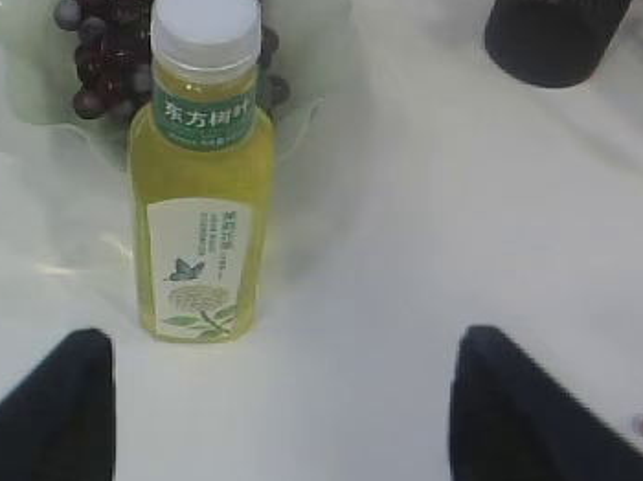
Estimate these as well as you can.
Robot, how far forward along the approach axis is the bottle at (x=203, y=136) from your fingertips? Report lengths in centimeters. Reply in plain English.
To be level with the bottle at (x=203, y=136), the gripper must still advance 22.7 cm.
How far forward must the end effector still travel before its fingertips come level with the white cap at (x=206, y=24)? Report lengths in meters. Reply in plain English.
The approach depth from the fingertips to the white cap at (x=206, y=24) is about 0.213 m.
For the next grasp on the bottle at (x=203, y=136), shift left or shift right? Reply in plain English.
From the hand's current position, the bottle at (x=203, y=136) is to the left.
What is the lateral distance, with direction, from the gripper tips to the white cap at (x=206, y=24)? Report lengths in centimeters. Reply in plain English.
The side-to-side move that centers the gripper on the white cap at (x=206, y=24) is 2.5 cm to the left.
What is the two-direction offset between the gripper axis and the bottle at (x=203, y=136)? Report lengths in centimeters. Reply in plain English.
The alignment correction needed for the bottle at (x=203, y=136) in gripper coordinates is 2.9 cm to the left and 4.7 cm down.
